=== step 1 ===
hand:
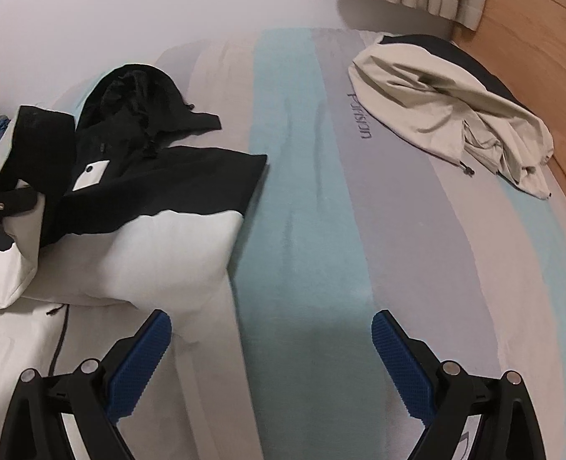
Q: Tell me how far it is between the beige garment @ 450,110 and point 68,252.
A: 0.660 m
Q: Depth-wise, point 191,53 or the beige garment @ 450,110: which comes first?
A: The beige garment @ 450,110
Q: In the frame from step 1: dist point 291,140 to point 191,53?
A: 0.475 m
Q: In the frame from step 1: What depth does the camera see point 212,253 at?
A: 0.239 m
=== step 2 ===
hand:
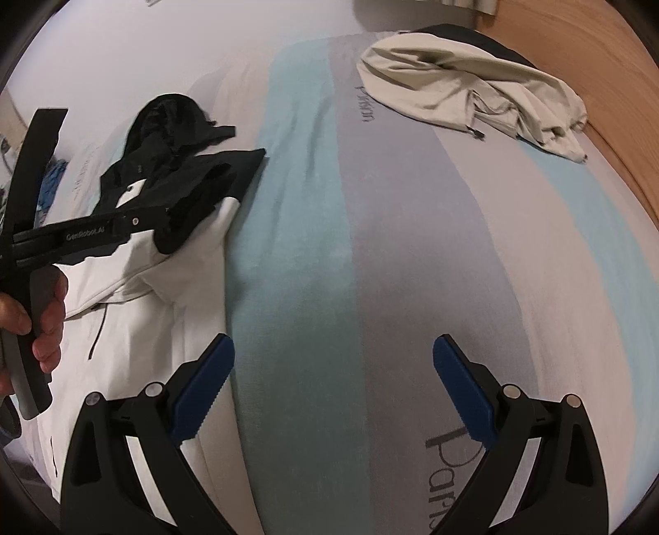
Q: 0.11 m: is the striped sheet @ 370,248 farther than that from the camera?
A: Yes
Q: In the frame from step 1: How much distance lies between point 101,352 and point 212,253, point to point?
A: 0.169 m
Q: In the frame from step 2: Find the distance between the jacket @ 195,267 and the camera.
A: 0.236 m
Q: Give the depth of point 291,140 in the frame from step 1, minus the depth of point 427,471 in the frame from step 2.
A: 0.248 m
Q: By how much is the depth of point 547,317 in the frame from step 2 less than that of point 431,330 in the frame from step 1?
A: 0.042 m
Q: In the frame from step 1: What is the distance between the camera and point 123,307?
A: 0.231 m
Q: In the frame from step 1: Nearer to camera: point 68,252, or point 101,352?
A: Point 101,352
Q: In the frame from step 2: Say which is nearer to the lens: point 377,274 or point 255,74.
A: Point 377,274
